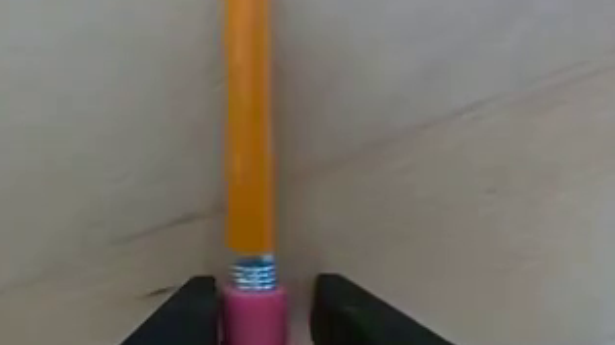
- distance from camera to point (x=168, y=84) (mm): 103
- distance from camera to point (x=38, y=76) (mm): 100
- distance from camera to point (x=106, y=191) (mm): 103
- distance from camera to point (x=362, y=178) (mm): 109
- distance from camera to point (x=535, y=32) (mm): 110
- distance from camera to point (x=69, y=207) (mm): 103
